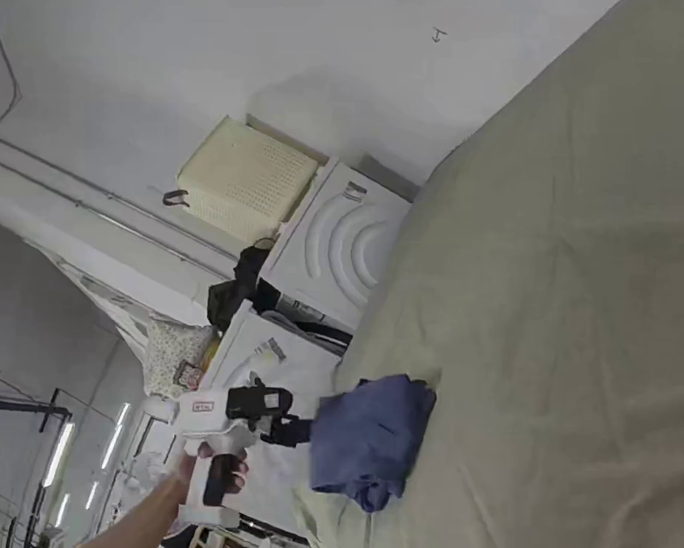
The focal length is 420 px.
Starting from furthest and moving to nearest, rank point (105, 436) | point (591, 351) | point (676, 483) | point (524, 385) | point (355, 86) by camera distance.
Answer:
point (105, 436) → point (355, 86) → point (524, 385) → point (591, 351) → point (676, 483)

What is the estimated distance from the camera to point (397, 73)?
1.261m

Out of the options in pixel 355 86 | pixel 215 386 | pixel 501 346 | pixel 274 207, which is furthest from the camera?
pixel 274 207

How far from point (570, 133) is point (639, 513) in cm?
49.9

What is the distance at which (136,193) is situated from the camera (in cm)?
219.7

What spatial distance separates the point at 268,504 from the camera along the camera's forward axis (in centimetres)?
107.3

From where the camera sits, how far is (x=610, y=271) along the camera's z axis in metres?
0.272

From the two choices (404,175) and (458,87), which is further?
(404,175)

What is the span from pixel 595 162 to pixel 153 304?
8.254ft

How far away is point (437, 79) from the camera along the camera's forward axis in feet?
3.953

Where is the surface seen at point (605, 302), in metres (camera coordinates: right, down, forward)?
(0.187, 0.012, 0.260)

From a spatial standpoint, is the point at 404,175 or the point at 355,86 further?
the point at 404,175

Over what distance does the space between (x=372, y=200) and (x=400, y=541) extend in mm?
1288

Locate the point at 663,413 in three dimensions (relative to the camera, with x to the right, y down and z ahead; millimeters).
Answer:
(167, 64, 164)

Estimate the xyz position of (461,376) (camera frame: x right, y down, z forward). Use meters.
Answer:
(0.125, 0.106, 0.418)

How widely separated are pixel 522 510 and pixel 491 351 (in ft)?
0.602

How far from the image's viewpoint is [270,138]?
1.695 m

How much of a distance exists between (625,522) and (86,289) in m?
3.806

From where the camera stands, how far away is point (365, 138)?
1.577m

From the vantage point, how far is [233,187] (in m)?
1.569

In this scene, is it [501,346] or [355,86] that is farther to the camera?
[355,86]

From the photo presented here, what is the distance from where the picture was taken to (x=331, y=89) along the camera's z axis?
1439 mm

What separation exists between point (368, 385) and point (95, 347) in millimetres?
6282
